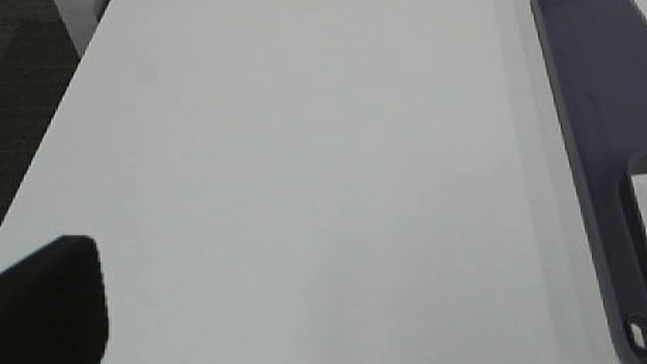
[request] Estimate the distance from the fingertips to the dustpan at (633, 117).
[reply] 14.8 in.
